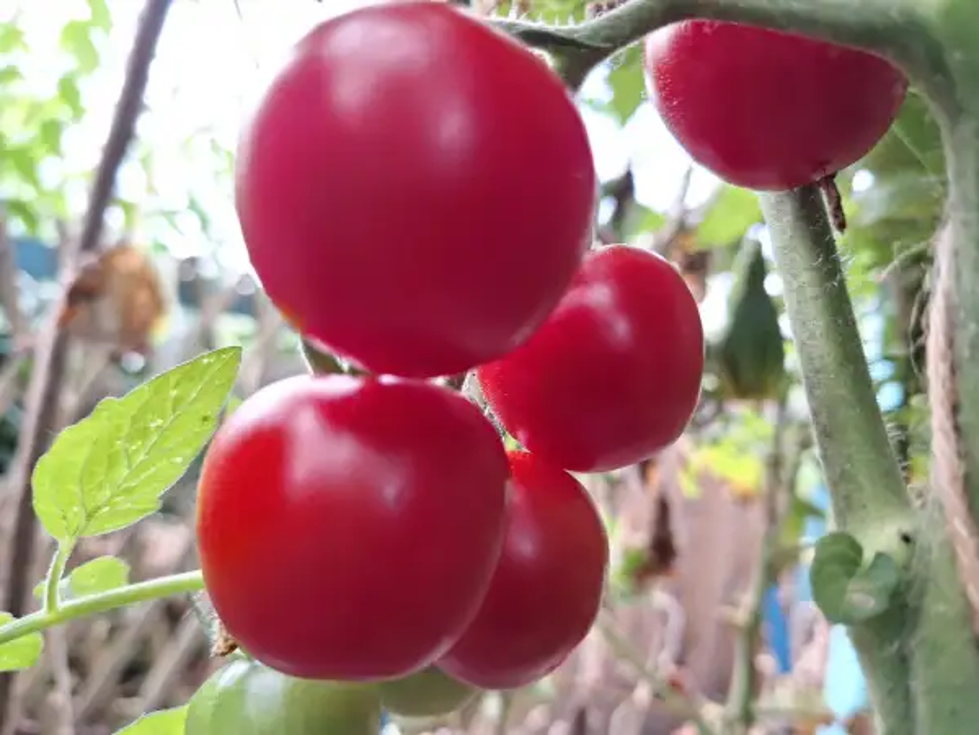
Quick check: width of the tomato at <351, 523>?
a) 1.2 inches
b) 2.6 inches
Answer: a
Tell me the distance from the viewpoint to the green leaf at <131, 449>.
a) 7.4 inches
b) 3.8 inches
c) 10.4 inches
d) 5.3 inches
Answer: a
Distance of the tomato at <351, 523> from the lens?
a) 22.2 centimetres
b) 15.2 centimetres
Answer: b
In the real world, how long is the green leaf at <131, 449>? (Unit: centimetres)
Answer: 3.0 centimetres
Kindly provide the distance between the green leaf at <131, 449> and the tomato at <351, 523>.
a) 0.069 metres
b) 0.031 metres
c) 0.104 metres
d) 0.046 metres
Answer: d
